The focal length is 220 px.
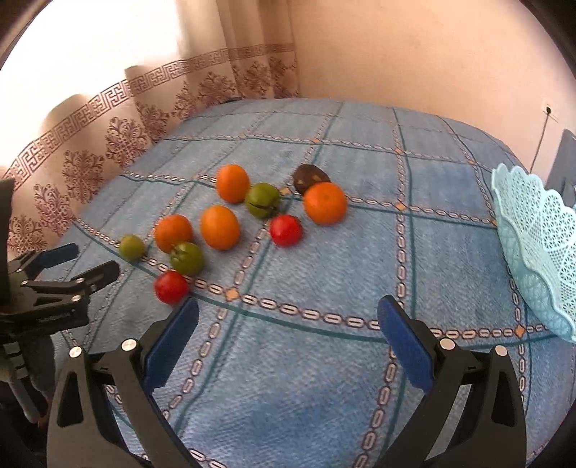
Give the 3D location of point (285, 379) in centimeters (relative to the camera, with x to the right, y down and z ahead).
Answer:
(0.0, 9.0, 11.9)

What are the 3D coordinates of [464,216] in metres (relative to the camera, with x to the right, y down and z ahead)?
(0.195, -0.022, 0.181)

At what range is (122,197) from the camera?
11.21 inches

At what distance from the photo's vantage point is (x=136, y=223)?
0.770ft

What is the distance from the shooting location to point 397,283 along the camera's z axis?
0.501 feet

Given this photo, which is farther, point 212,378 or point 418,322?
point 212,378

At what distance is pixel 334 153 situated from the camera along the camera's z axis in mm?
285

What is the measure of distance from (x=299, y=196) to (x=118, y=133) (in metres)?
0.421

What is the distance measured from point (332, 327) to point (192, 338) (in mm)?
104

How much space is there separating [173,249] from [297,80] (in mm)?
1167

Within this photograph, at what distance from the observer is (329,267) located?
172mm

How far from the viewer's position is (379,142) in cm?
29.7

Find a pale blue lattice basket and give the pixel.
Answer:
(532,230)

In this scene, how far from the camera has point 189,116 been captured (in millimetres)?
503

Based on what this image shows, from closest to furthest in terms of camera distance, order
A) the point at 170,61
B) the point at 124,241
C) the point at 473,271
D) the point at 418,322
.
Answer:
the point at 418,322, the point at 473,271, the point at 124,241, the point at 170,61

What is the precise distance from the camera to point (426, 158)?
0.258 m

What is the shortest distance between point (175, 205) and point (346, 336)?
0.762 feet

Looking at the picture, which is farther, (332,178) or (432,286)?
(332,178)
